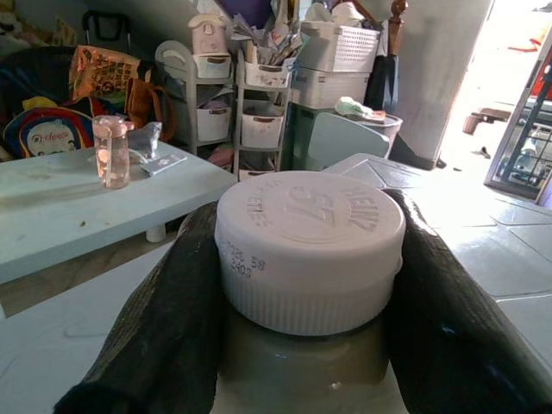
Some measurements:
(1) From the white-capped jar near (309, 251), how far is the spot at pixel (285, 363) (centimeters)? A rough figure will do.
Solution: 2
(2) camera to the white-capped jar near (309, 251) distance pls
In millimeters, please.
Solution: 56
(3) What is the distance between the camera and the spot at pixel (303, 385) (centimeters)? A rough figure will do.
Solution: 6
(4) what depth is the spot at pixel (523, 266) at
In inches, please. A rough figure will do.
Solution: 13
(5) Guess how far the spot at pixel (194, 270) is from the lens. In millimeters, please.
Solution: 61
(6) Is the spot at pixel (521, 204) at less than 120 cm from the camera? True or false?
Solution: True.
